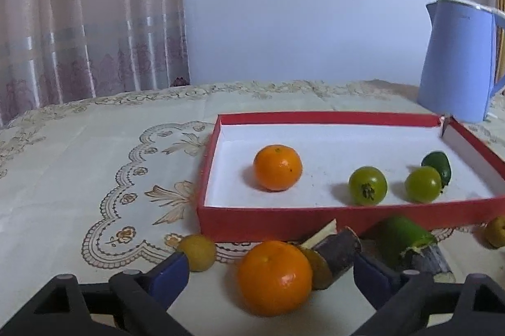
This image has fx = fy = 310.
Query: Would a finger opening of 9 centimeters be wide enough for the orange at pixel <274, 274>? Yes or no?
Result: yes
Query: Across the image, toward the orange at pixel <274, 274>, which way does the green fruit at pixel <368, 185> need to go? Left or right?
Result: left
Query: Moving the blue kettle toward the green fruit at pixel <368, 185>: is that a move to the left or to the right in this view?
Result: left
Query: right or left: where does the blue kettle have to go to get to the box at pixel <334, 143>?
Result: left
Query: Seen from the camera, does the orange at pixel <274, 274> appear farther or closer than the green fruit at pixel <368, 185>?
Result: closer
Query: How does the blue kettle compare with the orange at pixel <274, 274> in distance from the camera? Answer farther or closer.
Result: farther
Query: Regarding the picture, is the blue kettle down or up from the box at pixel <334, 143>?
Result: up
